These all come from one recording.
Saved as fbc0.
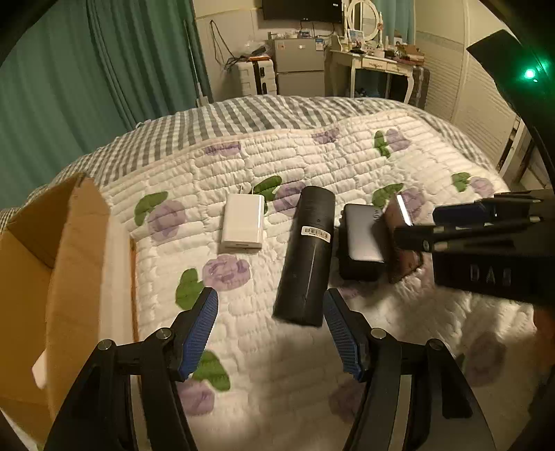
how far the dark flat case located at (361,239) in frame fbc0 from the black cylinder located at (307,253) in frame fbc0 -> roughly 0.049 metres
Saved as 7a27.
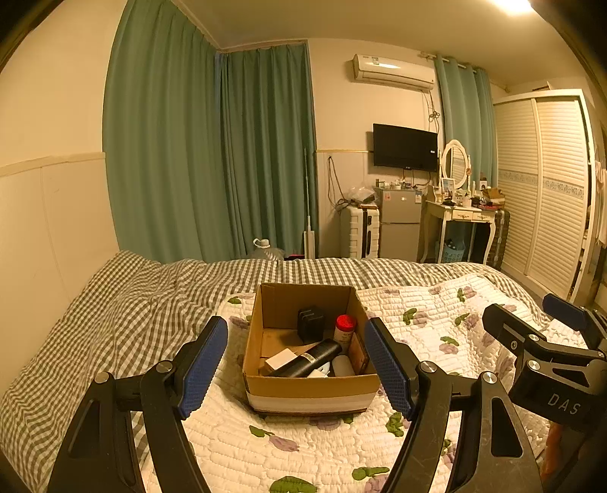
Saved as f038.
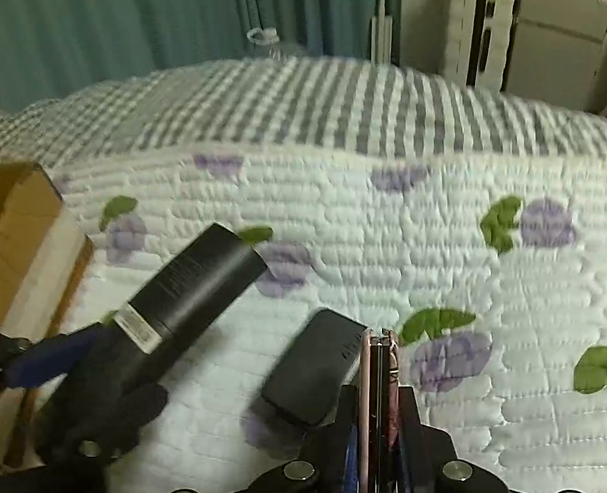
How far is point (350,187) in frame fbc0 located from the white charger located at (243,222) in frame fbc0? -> roughly 0.139 metres
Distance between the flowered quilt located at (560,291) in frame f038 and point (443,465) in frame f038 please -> roughly 0.174 metres
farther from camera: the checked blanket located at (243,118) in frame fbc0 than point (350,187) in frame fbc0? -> yep
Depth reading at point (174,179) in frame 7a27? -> roughly 1.250 metres
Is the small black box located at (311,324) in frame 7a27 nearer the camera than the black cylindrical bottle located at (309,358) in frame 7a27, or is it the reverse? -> the black cylindrical bottle
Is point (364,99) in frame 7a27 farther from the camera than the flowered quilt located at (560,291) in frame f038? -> yep
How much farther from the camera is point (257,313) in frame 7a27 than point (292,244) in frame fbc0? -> 0.210 metres
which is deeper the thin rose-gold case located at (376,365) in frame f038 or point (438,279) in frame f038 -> point (438,279) in frame f038
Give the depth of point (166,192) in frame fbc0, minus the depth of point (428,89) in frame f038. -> -0.141 metres
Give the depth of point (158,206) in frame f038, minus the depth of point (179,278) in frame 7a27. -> -0.316 metres
